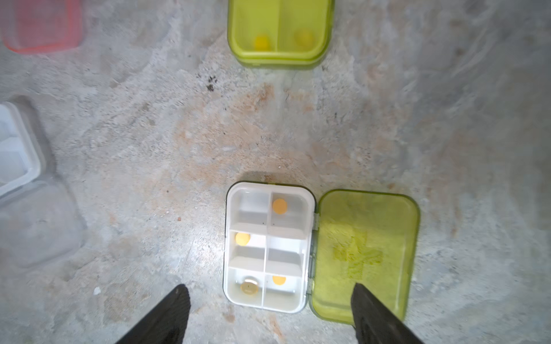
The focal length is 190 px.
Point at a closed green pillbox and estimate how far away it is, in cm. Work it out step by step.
Position in the image: (280, 32)
Endpoints: (227, 33), (331, 33)
Apparent span = 331 − 227 = 104 px
Physical span ≈ 7.1 cm
Depth = focal length × physical span ÷ apparent span = 190 × 7.1 ÷ 104 = 13.0 cm
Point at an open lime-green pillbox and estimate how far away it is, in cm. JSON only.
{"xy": [269, 247], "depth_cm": 16.6}
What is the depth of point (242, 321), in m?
0.18
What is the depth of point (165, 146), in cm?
17.0
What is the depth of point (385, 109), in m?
0.14
